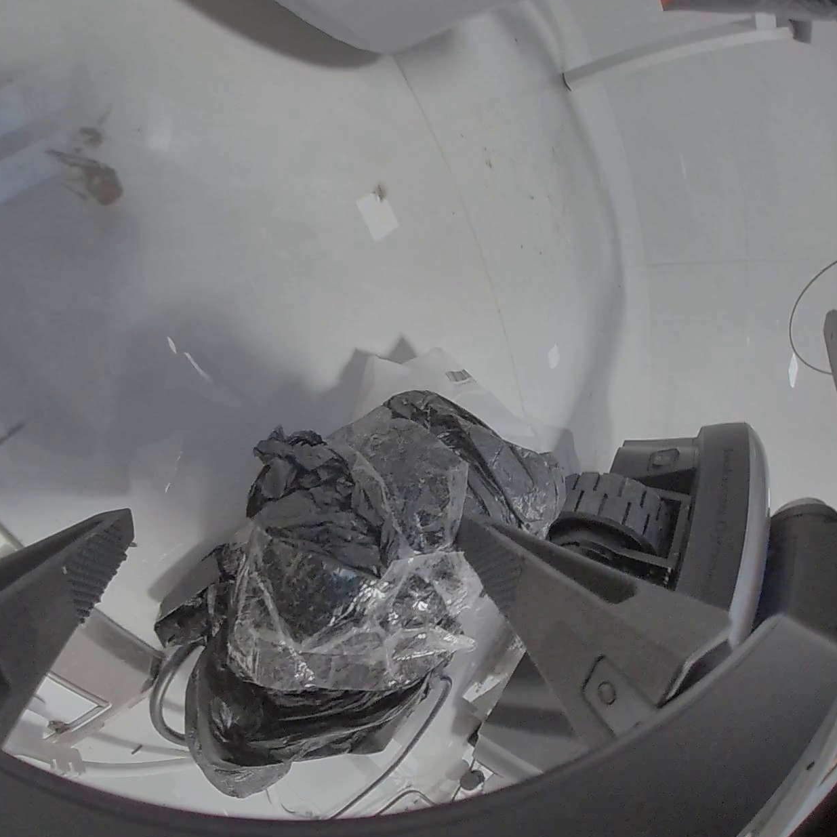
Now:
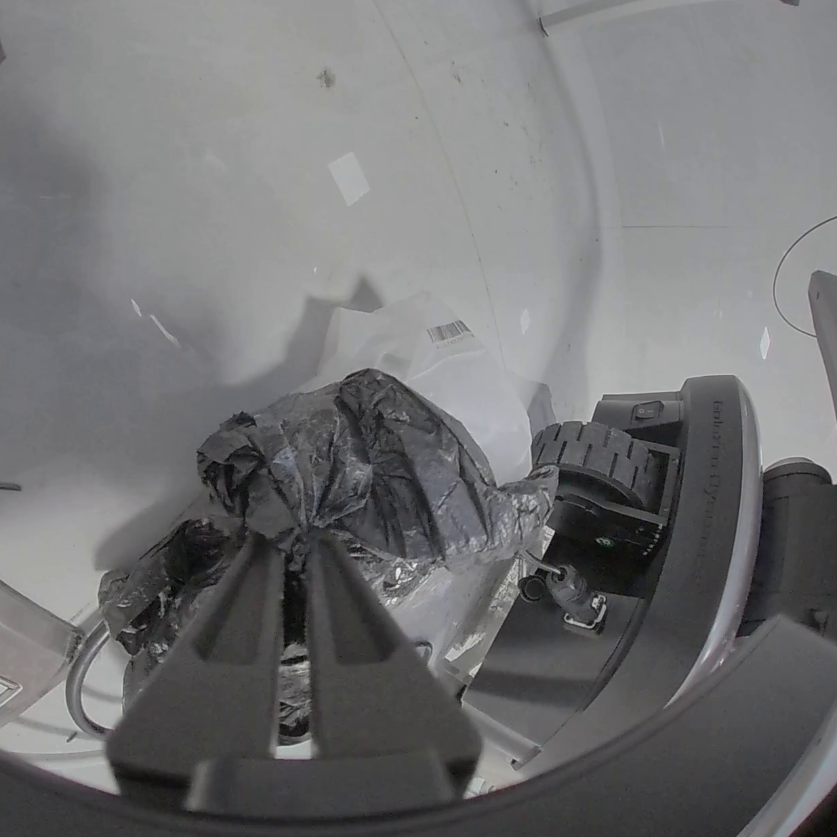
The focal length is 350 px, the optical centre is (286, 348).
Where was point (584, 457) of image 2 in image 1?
[599, 506]
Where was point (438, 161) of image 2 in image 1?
[469, 244]
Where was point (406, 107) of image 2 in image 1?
[442, 199]
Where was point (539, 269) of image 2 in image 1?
[561, 326]
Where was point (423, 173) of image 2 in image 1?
[456, 259]
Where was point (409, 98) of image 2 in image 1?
[445, 189]
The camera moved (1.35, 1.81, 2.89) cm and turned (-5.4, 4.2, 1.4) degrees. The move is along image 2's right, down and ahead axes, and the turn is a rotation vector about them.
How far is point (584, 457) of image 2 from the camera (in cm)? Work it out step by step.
In image 1: (599, 506)
Lens distortion: too large to triangulate
Depth by eye ≈ 23.5 cm
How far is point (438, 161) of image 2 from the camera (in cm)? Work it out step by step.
In image 1: (469, 244)
Lens distortion: too large to triangulate
Depth by eye ≈ 17.4 cm
